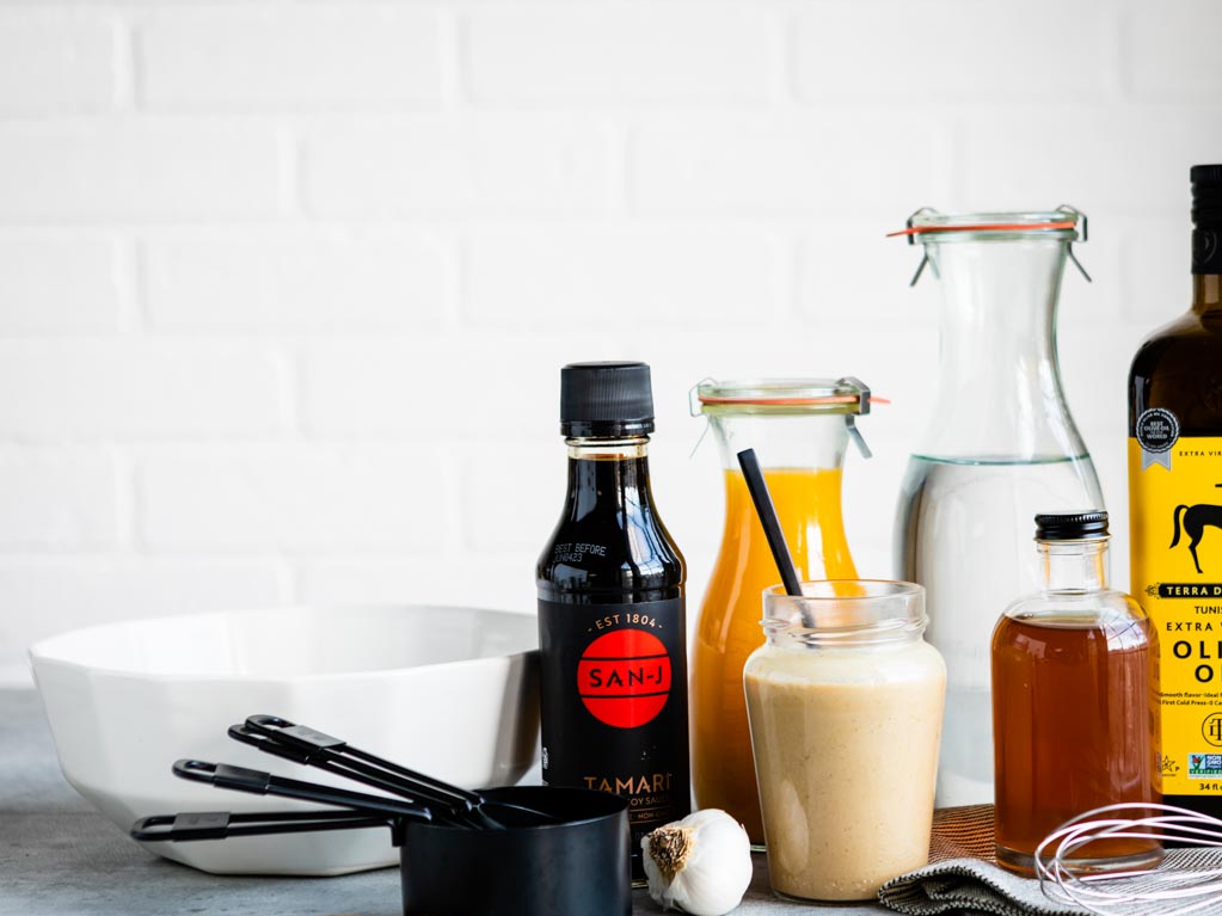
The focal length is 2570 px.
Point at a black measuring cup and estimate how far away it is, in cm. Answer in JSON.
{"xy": [461, 864], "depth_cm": 91.2}
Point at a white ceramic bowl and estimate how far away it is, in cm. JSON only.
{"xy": [296, 680], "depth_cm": 98.6}
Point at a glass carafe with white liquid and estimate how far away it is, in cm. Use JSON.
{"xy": [987, 453], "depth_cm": 105.7}
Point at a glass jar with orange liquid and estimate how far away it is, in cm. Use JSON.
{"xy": [750, 566], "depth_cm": 103.8}
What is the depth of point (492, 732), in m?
1.030
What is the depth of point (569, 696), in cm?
99.9
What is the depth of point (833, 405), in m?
1.020
